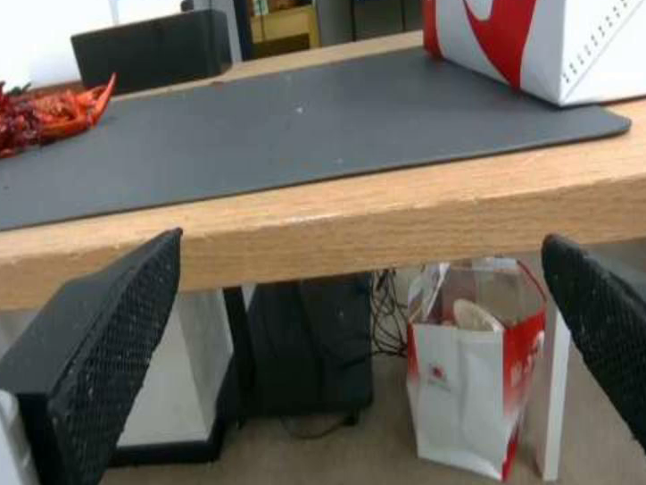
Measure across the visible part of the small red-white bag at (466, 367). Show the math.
Real size ≈ 28.2 cm
Opposite edges: (408, 366), (533, 369)
Size in pixels = √((533 − 408)² + (369 − 366)²) = 125 px
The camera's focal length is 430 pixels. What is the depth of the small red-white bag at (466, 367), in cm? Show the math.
Depth = focal length × real size ÷ size in pixels = 430 × 28.2 ÷ 125 = 97.0 cm
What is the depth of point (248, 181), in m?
0.239
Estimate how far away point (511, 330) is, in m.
0.923
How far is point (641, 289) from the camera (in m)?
0.089
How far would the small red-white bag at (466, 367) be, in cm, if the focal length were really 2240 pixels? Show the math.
Depth = focal length × real size ÷ size in pixels = 2240 × 28.2 ÷ 125 = 505.3 cm
